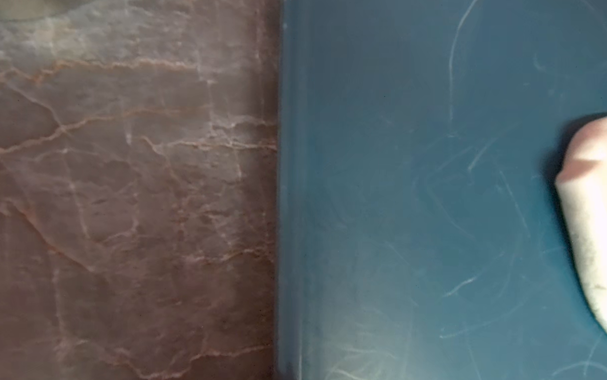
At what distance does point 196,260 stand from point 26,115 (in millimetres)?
57

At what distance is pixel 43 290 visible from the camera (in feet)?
0.270

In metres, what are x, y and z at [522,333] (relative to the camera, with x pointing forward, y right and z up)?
(0.111, 0.070, -0.044)

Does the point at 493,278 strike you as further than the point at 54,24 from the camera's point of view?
Yes

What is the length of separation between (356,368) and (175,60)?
0.099 m

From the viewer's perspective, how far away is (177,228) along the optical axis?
92 millimetres

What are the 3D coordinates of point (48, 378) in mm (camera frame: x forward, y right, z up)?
(81, -67, -46)

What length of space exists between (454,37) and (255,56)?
63 mm

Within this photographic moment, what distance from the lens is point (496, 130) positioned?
113 millimetres

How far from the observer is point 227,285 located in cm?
9.4

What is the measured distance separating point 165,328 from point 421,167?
3.43 inches

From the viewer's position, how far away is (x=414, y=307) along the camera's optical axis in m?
0.103

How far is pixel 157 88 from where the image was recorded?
0.093m

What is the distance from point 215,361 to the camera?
92mm

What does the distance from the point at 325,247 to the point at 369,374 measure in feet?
0.125

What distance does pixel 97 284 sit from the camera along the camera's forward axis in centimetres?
8.6

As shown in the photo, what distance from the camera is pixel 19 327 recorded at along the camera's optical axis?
8.0cm

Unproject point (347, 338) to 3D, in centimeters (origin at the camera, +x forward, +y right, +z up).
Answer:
(9.8, 1.3, -4.1)

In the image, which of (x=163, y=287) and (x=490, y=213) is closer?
(x=163, y=287)

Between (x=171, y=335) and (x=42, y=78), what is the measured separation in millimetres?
73
